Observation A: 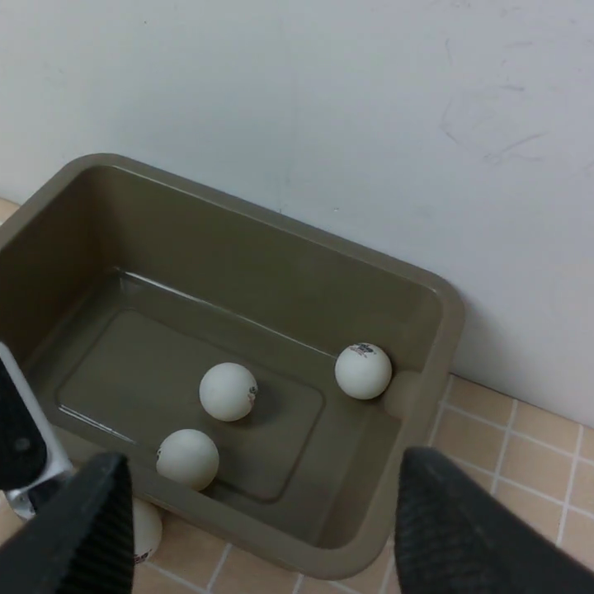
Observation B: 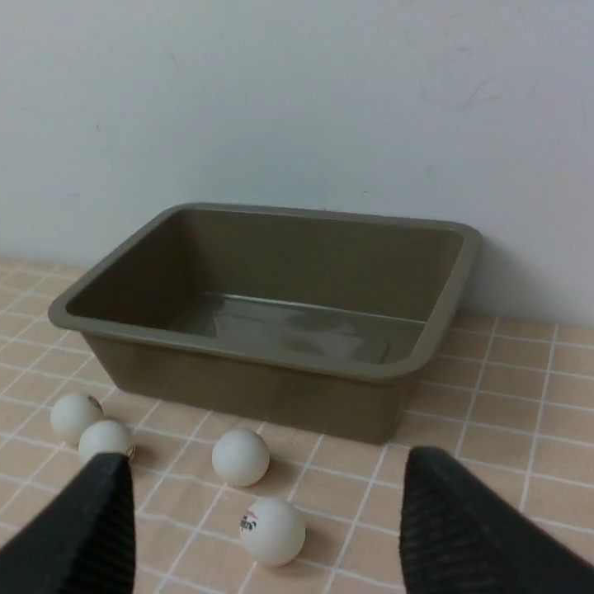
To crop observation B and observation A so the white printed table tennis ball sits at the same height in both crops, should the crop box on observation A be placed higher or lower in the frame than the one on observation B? higher
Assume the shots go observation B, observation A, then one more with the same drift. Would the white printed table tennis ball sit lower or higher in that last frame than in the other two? higher
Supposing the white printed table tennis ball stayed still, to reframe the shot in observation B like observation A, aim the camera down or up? down
